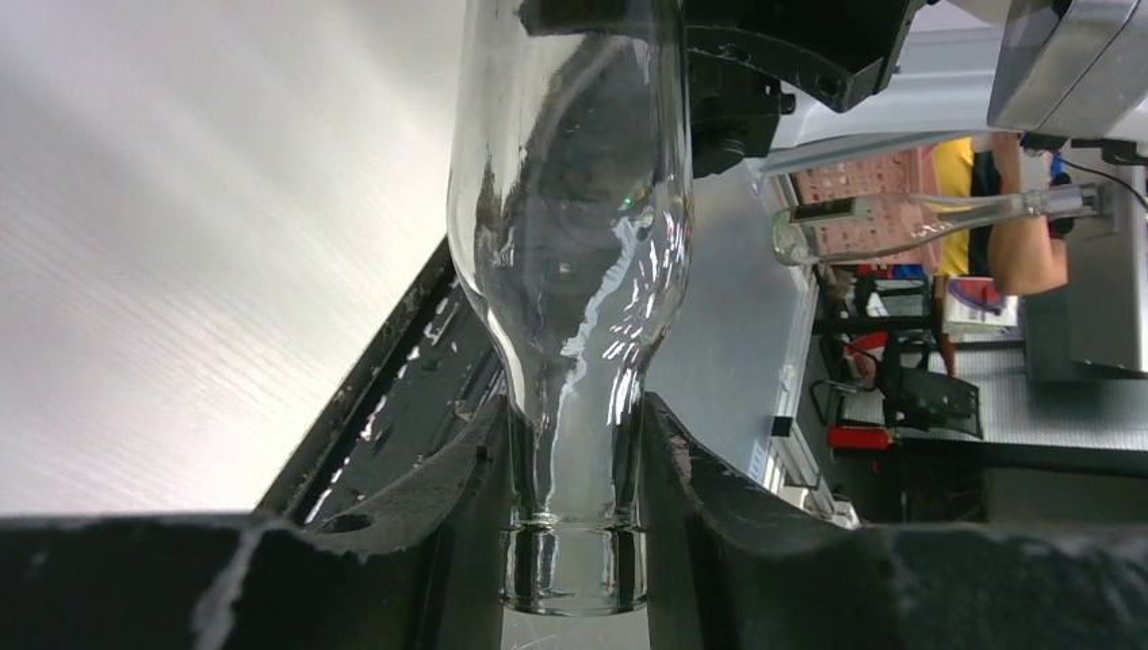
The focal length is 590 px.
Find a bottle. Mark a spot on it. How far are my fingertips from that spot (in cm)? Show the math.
Where the fingertips would meet: at (575, 400), depth: about 14.9 cm
Bottle: at (842, 230), depth: about 79.0 cm
Forward = object depth - fingertip depth = 79.0 - 14.9 = 64.1 cm
Right of the fingertips: about 35.4 cm
Down from the fingertips: about -14.9 cm
Total distance = sqrt(forward^2 + right^2 + down^2) = sqrt(64.1^2 + 35.4^2 + (-14.9)^2) = 74.7 cm
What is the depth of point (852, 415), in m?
3.97
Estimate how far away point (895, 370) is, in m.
3.71
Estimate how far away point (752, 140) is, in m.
0.39
